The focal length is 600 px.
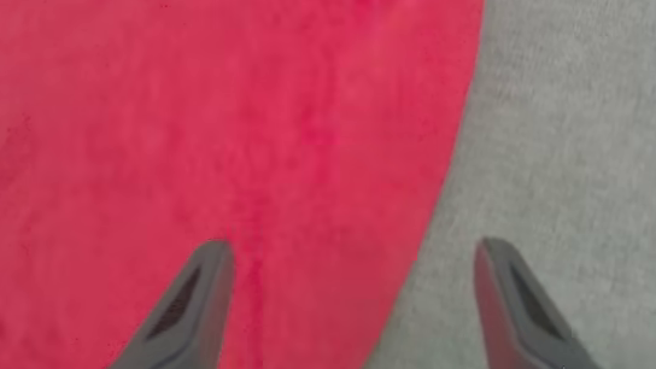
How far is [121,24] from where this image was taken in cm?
23.8

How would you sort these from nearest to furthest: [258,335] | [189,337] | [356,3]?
[189,337] < [258,335] < [356,3]

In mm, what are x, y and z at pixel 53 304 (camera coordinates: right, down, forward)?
(-85, 37, 188)

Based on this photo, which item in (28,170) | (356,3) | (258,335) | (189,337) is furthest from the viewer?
(356,3)

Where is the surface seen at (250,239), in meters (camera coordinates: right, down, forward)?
(-0.025, 0.017, 0.193)

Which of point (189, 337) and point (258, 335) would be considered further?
point (258, 335)

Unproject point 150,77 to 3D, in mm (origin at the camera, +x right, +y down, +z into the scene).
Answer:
(-67, -40, 226)

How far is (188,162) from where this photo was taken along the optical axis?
0.209 m

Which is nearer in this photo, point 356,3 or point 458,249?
point 458,249

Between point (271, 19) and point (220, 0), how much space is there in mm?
25

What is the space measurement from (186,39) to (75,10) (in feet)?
0.169

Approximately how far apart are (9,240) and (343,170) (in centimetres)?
11.1

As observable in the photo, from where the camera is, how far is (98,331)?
18.3 cm

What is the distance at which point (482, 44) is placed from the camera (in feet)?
0.801

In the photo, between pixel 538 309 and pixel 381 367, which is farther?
pixel 381 367

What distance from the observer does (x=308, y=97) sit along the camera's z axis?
0.215 meters

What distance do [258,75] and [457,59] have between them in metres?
0.075

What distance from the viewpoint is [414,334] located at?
0.191 meters

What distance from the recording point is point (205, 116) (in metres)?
0.216

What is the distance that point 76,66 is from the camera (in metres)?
0.230

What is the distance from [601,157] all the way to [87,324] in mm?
183

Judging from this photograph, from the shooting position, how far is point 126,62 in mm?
230

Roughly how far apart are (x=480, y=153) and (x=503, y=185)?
0.014 m
